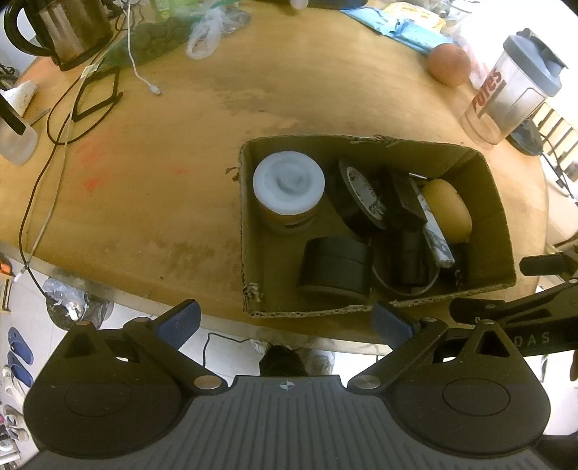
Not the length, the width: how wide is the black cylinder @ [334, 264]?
Best guess: 5.2cm.
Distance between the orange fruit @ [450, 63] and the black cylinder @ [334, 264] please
That's roughly 39.0cm.
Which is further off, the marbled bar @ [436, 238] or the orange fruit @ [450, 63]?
The orange fruit lies farther out.
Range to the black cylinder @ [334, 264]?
Roughly 18.9cm.
